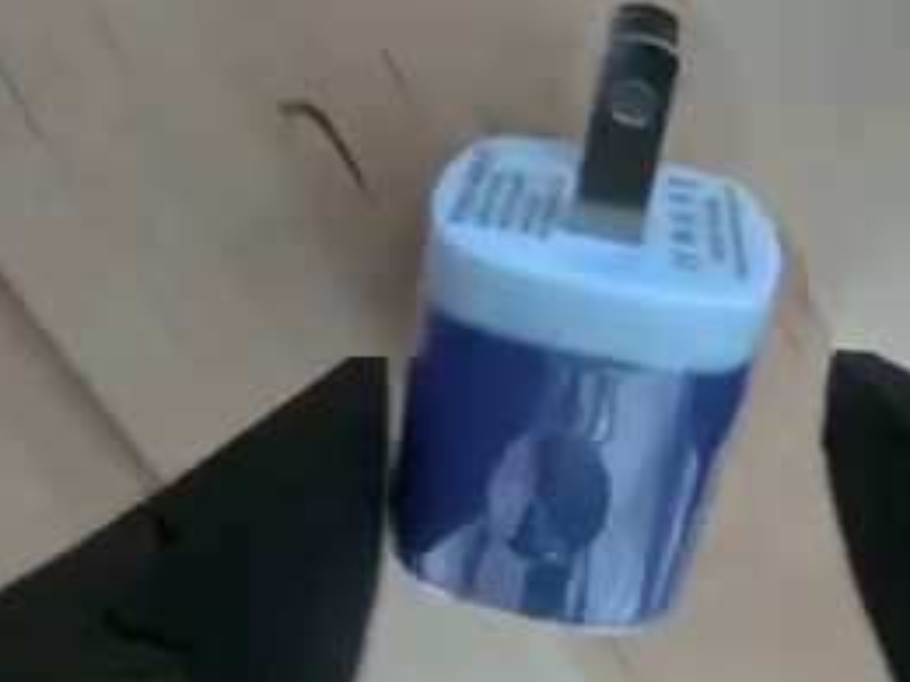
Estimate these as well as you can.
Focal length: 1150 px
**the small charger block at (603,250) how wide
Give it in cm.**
2.7 cm

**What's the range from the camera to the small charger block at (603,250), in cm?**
9.1 cm

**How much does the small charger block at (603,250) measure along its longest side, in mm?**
52 mm

